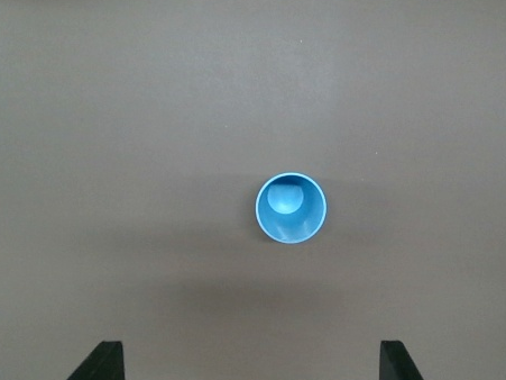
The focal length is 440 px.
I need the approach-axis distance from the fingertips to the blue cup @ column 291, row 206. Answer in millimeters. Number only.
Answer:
412
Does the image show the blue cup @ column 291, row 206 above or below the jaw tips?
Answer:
above
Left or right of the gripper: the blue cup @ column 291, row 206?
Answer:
right
